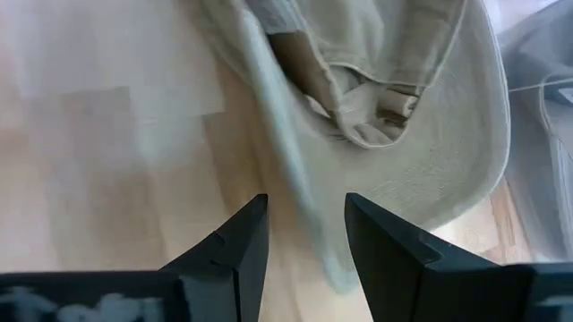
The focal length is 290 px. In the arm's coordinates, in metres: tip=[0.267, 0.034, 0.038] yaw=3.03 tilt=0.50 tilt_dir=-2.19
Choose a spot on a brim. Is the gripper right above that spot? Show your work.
Brim: at (426, 177)
Going straight down, the gripper lands at: (280, 201)
Gap right in the picture ≈ 0.085 m
Gap up in the picture ≈ 0.014 m
Picture right, in the arm's axes = (cos(yaw), sin(yaw)) = (cos(3.03), sin(3.03)) = (-0.994, 0.111)
Picture up, in the arm's axes = (-sin(yaw), cos(yaw)) = (-0.111, -0.994)
Move = gap right × picture right + gap up × picture up = 0.085 × (-0.994, 0.111) + 0.014 × (-0.111, -0.994) = (-0.086, -0.004) m
Target = tip + move = (0.267, 0.034) + (-0.086, -0.004) = (0.181, 0.030) m
Length of the move = √((-0.086)² + (-0.004)²) = 0.086 m
Lined up (within 0.02 m)? 0.086 ≥ 0.02, so no
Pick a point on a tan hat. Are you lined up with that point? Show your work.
Tan hat: at (372, 72)
Going straight down, the gripper lands at: (280, 201)
Gap right in the picture ≈ 0.048 m
Gap up in the picture ≈ 0.072 m
Picture right, in the arm's axes = (cos(yaw), sin(yaw)) = (cos(3.03), sin(3.03)) = (-0.994, 0.111)
Picture up, in the arm's axes = (-sin(yaw), cos(yaw)) = (-0.111, -0.994)
Move = gap right × picture right + gap up × picture up = 0.048 × (-0.994, 0.111) + 0.072 × (-0.111, -0.994) = (-0.056, -0.066) m
Target = tip + move = (0.267, 0.034) + (-0.056, -0.066) = (0.211, -0.032) m
Length of the move = √((-0.056)² + (-0.066)²) = 0.087 m
Lined up (within 0.02 m)? 0.087 ≥ 0.02, so no
